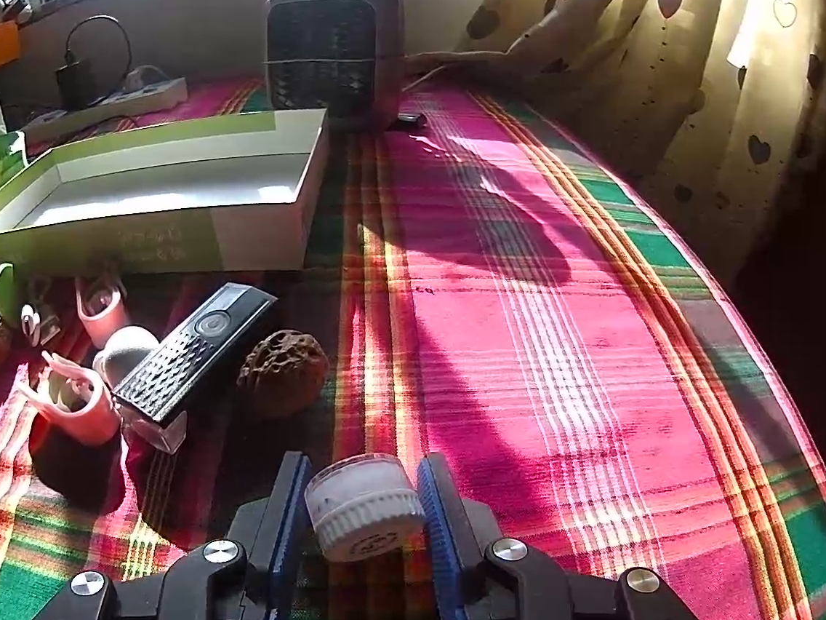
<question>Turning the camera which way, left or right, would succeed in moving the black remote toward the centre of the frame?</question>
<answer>left</answer>
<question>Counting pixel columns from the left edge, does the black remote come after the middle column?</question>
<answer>no</answer>
